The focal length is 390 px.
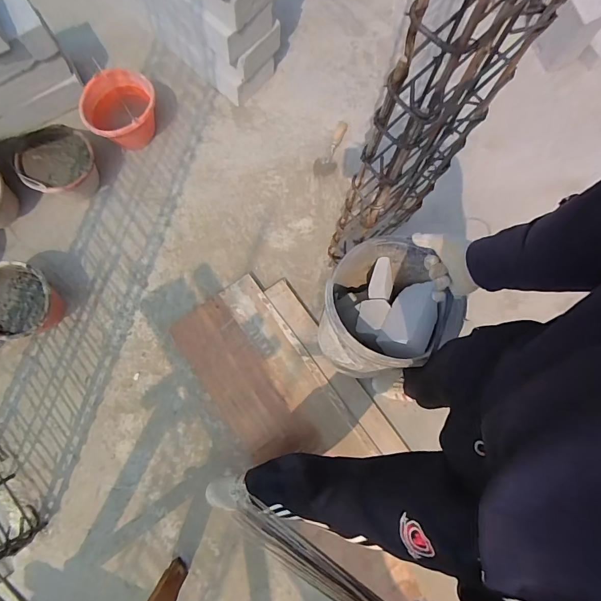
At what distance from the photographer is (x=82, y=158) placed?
4.079 ft

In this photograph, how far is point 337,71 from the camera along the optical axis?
1487 mm

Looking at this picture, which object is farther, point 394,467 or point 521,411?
point 394,467

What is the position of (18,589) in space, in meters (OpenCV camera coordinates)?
(-0.816, 0.834, 1.008)

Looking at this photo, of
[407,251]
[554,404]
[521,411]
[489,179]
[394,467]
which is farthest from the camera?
[489,179]

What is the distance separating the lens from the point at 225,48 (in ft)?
4.042

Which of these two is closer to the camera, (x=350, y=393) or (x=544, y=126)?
(x=350, y=393)

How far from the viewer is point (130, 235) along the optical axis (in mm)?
1306

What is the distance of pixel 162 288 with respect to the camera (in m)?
1.281

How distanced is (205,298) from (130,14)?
4.143 feet

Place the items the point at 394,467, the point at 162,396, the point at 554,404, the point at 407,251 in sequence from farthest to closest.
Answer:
the point at 162,396 → the point at 407,251 → the point at 394,467 → the point at 554,404

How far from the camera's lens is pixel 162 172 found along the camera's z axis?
4.560 feet

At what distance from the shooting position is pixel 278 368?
120.2cm

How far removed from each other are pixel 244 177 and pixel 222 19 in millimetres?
447

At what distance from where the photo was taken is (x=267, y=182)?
1.386 meters

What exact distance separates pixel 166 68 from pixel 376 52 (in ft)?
2.526

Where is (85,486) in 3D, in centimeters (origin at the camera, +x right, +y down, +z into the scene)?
(-66.3, 57.1, 110.3)

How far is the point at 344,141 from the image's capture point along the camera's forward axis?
4.593 feet

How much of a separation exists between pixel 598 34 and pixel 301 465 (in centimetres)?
164.5

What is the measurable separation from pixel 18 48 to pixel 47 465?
4.222 feet

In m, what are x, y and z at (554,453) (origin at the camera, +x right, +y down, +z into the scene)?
(0.189, 0.116, 0.299)

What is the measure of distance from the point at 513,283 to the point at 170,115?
1341mm

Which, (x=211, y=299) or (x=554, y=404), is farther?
(x=211, y=299)
